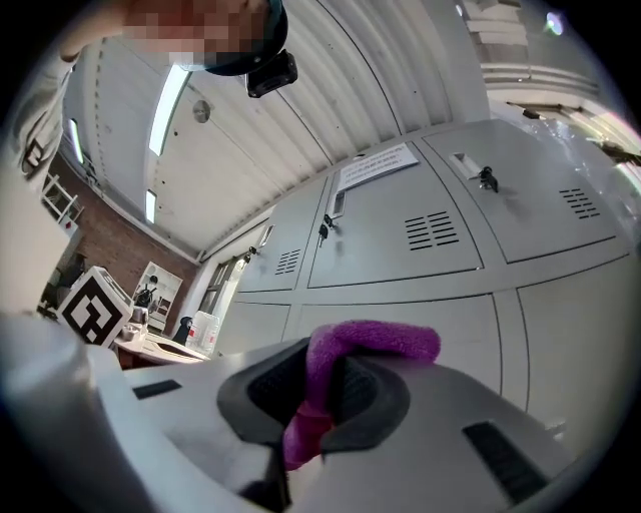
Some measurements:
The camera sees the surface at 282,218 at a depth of 20.2 inches.
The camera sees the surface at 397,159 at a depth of 12.5 inches.
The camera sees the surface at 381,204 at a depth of 10.7 inches.
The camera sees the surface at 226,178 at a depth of 67.2 inches.
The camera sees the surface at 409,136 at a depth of 38.5 inches.
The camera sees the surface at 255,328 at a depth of 11.5 inches.
